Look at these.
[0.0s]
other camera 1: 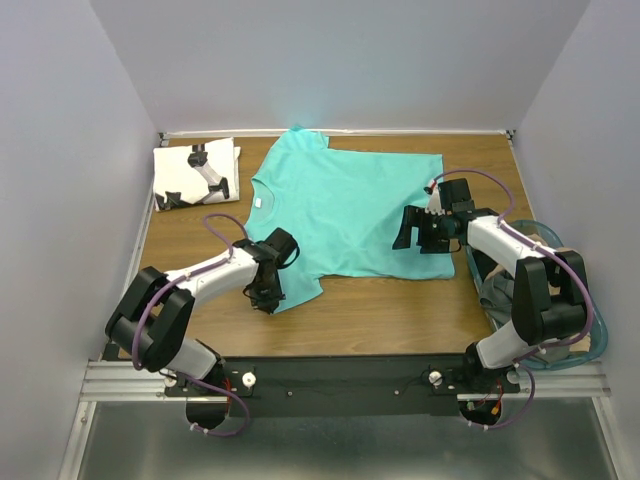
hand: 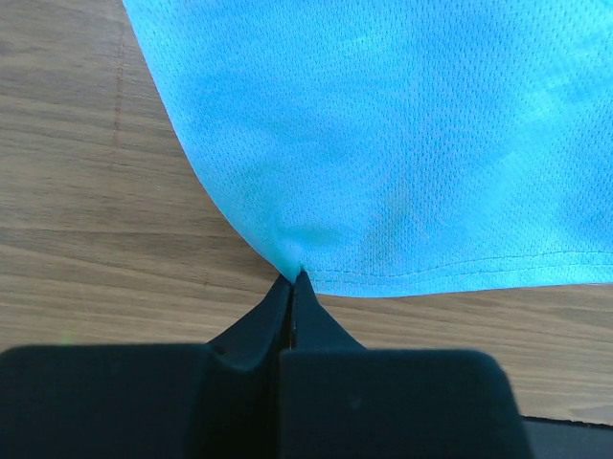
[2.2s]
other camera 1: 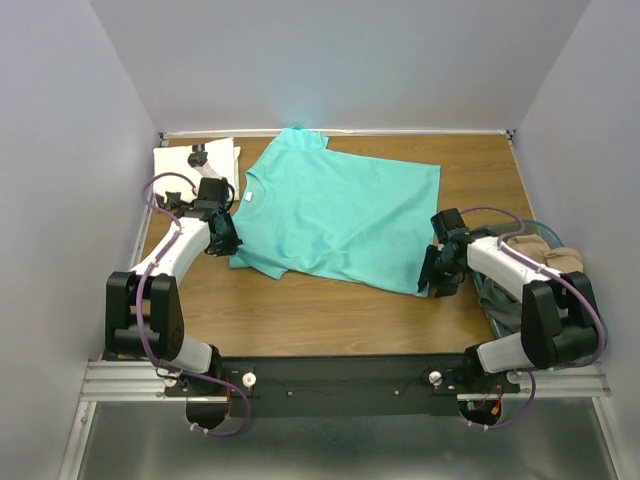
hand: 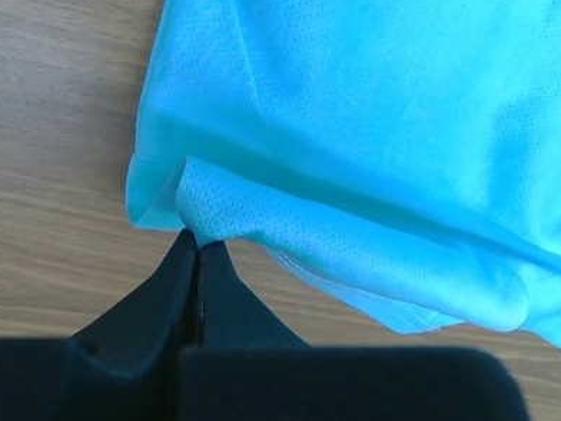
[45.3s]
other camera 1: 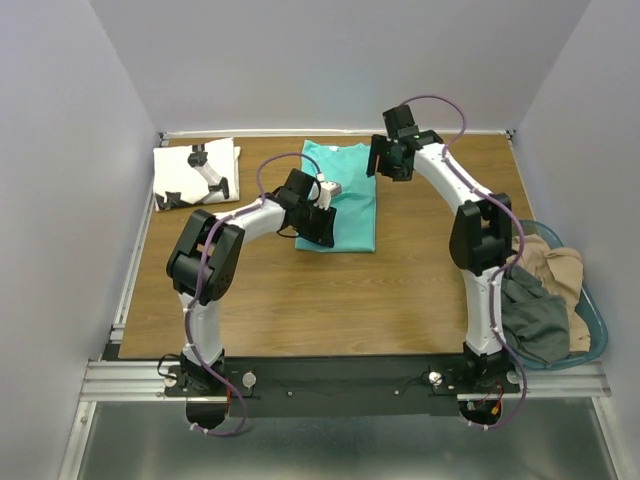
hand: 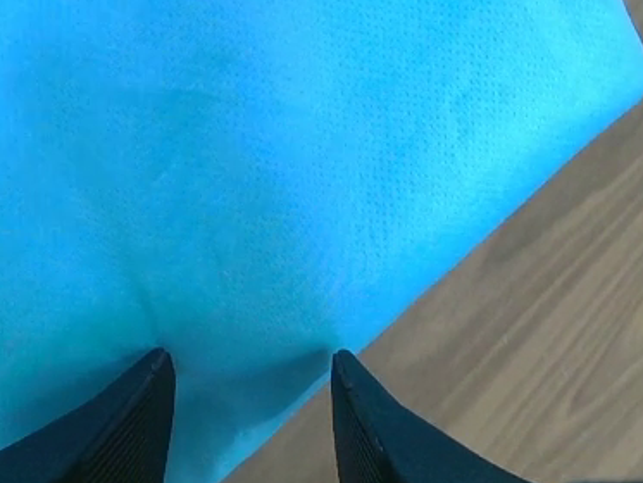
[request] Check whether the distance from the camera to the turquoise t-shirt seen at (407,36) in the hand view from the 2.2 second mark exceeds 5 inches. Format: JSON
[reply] {"result": true}
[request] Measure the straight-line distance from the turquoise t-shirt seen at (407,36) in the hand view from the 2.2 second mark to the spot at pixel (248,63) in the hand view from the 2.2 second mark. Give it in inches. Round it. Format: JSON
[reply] {"result_in": 2}
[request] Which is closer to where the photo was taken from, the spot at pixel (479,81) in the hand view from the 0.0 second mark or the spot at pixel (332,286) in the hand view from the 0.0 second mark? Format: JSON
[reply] {"result": "spot at pixel (479,81) in the hand view from the 0.0 second mark"}
